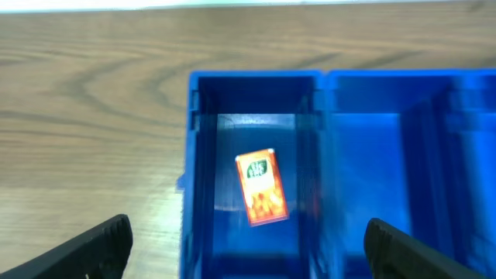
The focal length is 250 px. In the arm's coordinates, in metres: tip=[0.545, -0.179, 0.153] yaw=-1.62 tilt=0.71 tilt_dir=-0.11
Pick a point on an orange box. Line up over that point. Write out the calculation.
Orange box: at (260, 188)
Spot straight below the gripper: (245, 215)
Offset right in the image ≈ 0.014 m
Offset up in the image ≈ 0.024 m
Image right, in the arm's axes = (cos(yaw), sin(yaw)) = (cos(-1.62), sin(-1.62)) = (-0.049, -0.999)
Image up, in the arm's axes = (-sin(yaw), cos(yaw)) = (0.999, -0.049)
Move = offset right × image right + offset up × image up = 0.014 × (-0.049, -0.999) + 0.024 × (0.999, -0.049) = (0.023, -0.015) m
New position = tip + move = (0.545, -0.179) + (0.023, -0.015) = (0.568, -0.194) m
Distance to move = √(0.023² + (-0.015)²) = 0.027 m
Lined up before the move (within 0.02 m)? 0.027 ≥ 0.02, so no
